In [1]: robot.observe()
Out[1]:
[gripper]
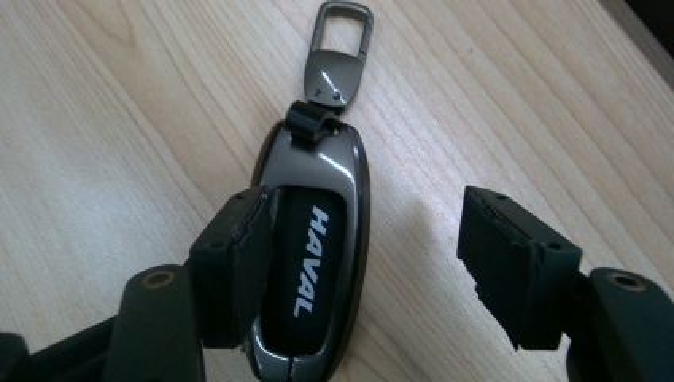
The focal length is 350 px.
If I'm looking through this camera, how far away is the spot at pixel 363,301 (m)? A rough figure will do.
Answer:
0.13 m.
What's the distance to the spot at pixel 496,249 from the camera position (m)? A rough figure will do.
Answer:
0.08 m.
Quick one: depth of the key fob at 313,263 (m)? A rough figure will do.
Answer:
0.11 m.
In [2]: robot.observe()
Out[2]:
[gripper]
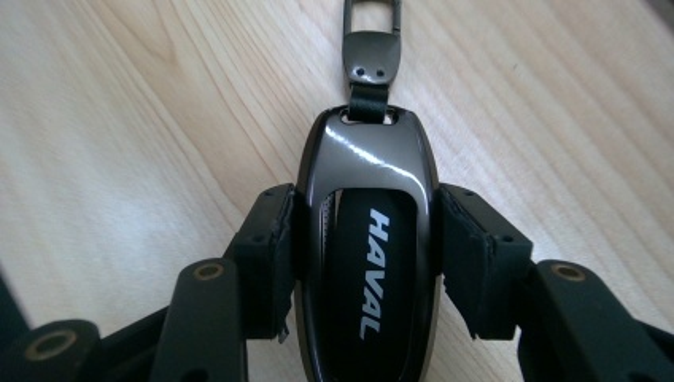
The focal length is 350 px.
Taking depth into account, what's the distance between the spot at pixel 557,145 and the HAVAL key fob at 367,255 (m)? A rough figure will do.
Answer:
0.09 m.
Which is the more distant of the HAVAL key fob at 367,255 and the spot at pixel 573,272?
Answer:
The HAVAL key fob at 367,255.
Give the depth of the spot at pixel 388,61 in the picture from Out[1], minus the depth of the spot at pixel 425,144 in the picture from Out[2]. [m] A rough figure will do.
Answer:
0.04 m.
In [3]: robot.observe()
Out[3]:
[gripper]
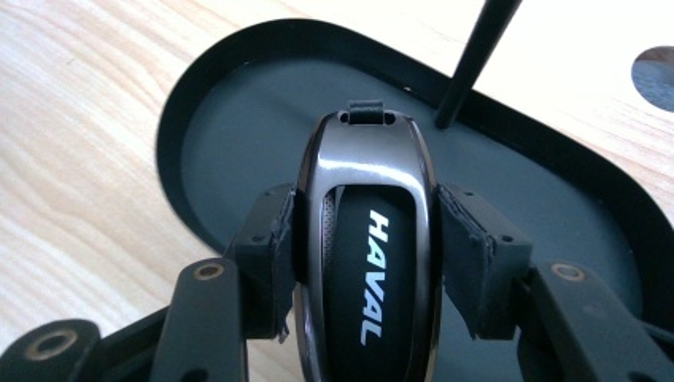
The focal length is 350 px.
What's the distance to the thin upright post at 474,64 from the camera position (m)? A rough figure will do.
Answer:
0.16 m.
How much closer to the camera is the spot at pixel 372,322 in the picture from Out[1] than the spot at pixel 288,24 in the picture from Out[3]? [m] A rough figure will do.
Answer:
0.11 m.
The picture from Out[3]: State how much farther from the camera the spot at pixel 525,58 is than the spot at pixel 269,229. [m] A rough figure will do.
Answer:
0.16 m.
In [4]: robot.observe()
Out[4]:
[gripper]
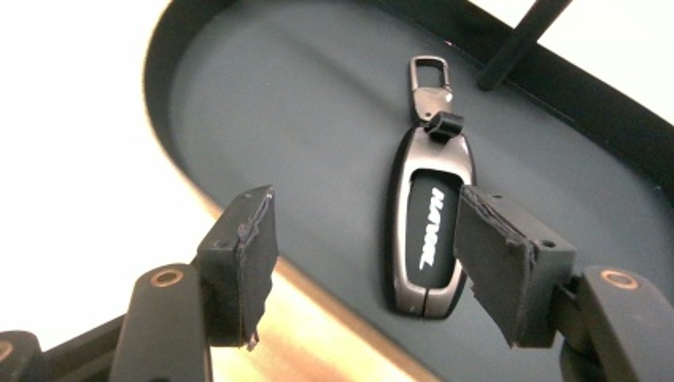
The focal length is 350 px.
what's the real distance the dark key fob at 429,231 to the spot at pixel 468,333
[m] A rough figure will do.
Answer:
0.05 m.
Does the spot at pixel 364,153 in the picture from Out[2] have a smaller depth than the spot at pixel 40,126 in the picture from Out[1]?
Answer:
Yes.
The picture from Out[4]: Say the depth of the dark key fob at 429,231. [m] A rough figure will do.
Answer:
0.16 m.
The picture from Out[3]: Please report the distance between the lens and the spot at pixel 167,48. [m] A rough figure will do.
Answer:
0.26 m.
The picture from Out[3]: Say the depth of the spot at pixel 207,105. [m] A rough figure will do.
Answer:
0.24 m.
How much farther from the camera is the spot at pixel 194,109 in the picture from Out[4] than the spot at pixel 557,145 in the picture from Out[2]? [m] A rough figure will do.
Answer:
0.06 m.
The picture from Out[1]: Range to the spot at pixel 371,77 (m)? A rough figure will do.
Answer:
0.13 m.
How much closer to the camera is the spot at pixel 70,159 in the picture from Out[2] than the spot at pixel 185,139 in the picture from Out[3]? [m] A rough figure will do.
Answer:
0.10 m.
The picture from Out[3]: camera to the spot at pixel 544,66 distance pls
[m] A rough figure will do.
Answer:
0.23 m.
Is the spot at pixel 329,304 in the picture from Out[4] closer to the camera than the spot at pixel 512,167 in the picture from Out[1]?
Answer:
No.
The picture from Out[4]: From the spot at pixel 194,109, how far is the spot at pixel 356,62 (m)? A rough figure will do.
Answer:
0.09 m.
